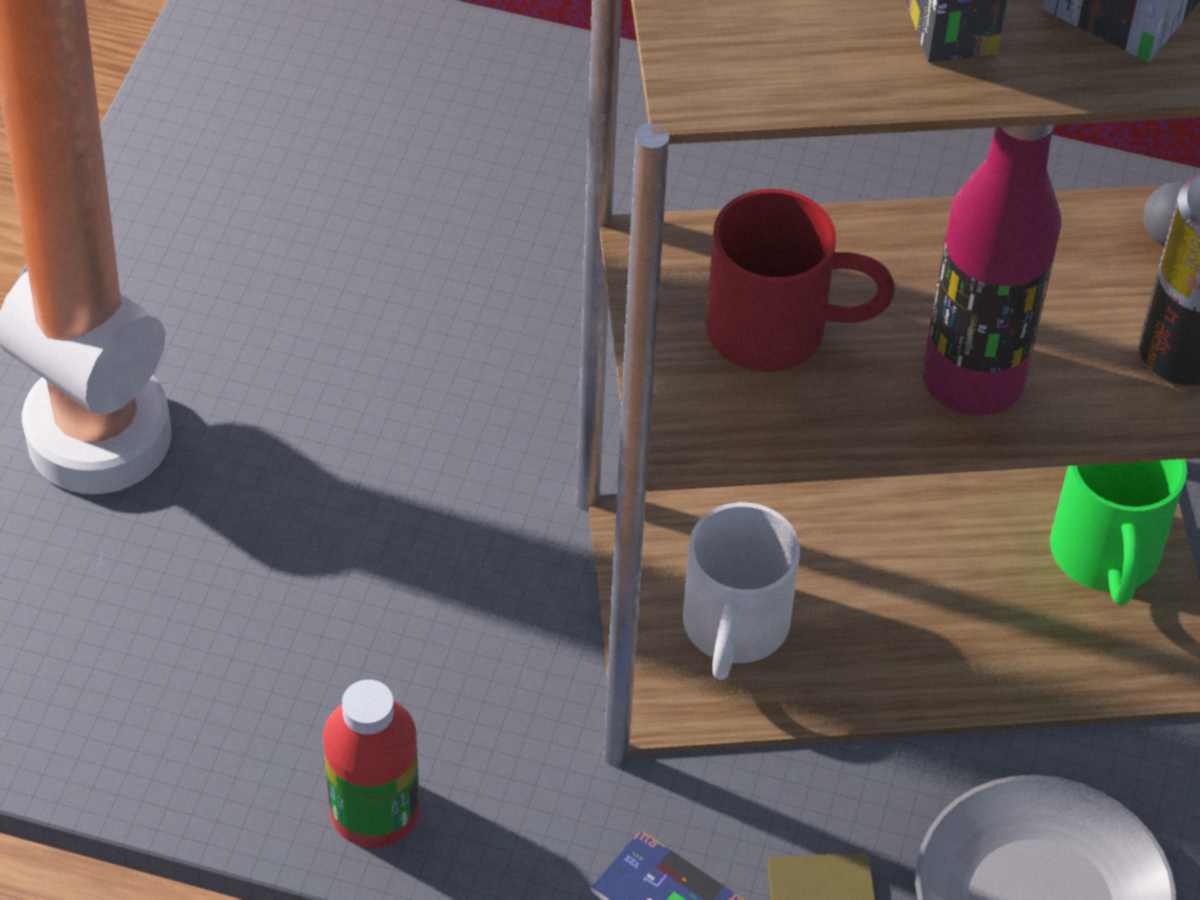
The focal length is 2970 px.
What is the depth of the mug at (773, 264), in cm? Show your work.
True size ≈ 9.8 cm
Edges: (732, 199), (821, 340)
Size in the image = √((821 - 732)² + (340 - 199)²) = 167 px
Distance = focal length × true size / size in the image = 2970 × 9.8 / 167 = 174.3 cm
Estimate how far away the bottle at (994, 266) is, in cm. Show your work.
True size ≈ 5.9 cm
Edges: (942, 256), (1049, 277)
Size in the image = √((1049 - 942)² + (277 - 256)²) = 109 px
Distance = focal length × true size / size in the image = 2970 × 5.9 / 109 = 160.8 cm
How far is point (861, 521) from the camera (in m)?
2.001
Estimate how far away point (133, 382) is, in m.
1.948
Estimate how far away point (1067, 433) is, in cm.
168.9
